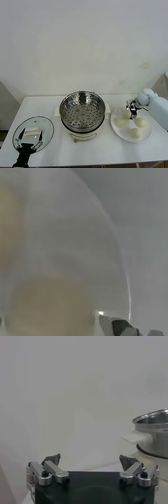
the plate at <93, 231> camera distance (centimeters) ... 24
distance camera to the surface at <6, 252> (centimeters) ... 22
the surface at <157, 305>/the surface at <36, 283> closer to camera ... surface at <36, 283>
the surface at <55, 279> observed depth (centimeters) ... 24
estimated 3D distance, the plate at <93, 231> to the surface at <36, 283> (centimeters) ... 7
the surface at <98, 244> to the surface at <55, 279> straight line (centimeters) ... 5
